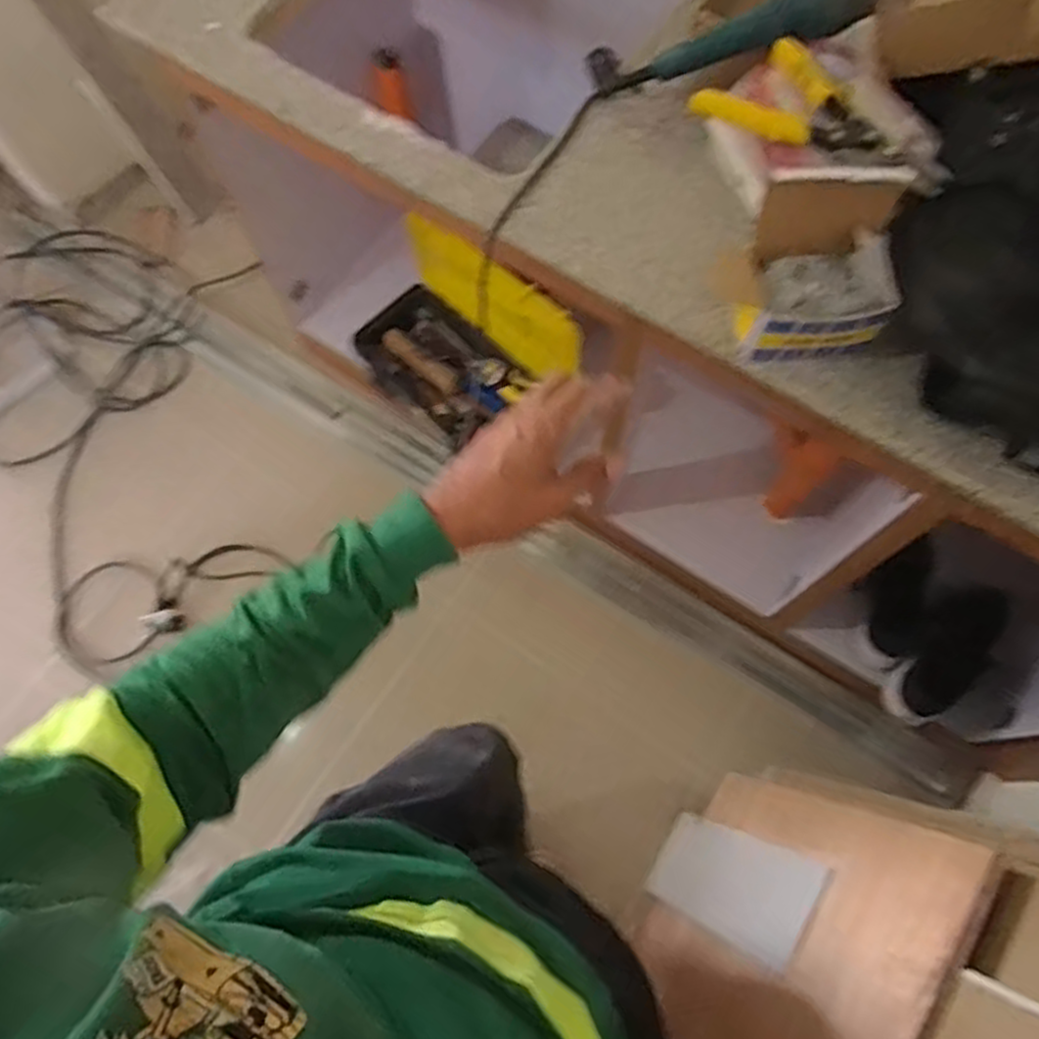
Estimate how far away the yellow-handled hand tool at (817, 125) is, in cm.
70.6
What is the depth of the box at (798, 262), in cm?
71.5
